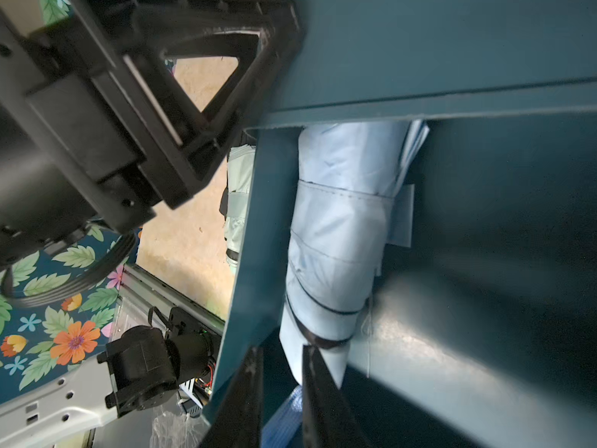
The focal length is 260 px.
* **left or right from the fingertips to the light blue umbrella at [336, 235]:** right
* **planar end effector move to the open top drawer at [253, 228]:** left by 1 cm, up by 2 cm
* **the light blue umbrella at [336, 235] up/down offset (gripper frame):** up by 3 cm
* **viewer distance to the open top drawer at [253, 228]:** 14 cm
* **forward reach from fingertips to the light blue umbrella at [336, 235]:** 3 cm
